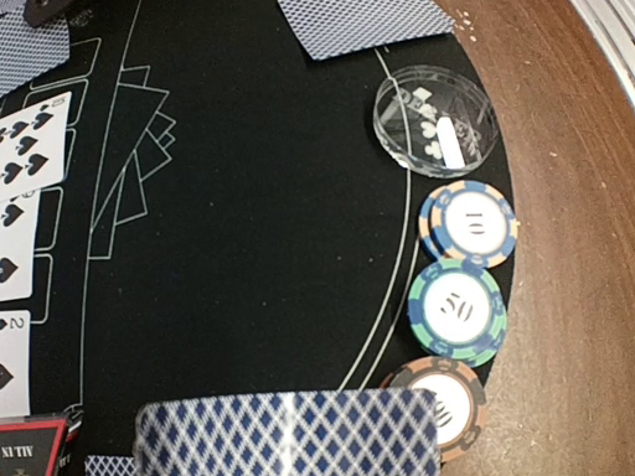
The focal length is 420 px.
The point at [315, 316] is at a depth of 16.2 cm.
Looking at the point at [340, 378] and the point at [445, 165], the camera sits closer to the point at [340, 378].
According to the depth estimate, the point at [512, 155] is 19.2 cm from the camera.
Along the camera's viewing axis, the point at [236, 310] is 16.2 cm out.
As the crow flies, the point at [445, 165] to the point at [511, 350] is 8.6 cm.
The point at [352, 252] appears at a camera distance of 17.1 cm.
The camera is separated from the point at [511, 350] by 16.0 cm.
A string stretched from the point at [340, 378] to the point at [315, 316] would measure 2.6 cm.
